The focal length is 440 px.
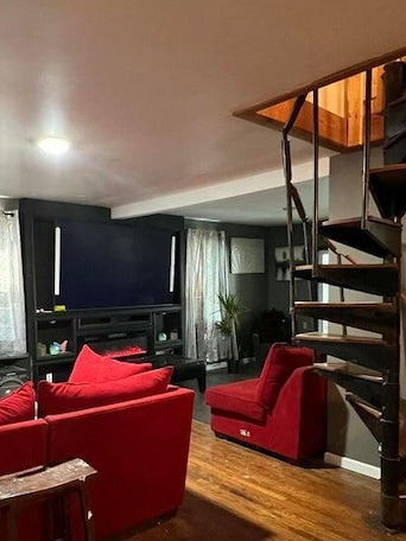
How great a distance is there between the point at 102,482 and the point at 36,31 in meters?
2.02

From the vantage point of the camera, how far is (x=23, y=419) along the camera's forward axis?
6.10 feet

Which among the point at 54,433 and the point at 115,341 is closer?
the point at 54,433

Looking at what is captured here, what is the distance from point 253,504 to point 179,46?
8.24 feet

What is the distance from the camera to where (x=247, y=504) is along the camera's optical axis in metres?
2.66

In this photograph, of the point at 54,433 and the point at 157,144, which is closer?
the point at 54,433

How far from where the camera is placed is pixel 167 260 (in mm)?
5958

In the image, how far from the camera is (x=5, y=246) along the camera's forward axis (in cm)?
447

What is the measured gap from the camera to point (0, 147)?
9.35ft

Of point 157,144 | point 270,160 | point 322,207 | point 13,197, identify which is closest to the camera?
point 157,144

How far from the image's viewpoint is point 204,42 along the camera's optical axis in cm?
182

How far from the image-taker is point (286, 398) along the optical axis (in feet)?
11.0

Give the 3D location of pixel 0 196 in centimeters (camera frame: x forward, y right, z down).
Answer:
(448, -219, -79)

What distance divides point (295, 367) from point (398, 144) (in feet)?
5.71

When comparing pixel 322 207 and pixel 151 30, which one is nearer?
pixel 151 30

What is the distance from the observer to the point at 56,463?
1.89m

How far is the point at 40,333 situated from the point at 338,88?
3714mm

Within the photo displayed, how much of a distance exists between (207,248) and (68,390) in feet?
15.4

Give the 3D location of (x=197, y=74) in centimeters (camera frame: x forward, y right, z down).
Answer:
(208, -4, -88)

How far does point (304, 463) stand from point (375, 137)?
7.58 feet

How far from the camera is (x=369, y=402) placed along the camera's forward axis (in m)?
2.88

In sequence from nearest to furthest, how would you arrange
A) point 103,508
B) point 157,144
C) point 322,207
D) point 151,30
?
point 151,30 → point 103,508 → point 157,144 → point 322,207

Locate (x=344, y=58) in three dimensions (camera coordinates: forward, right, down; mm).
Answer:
(2078, 581, -896)
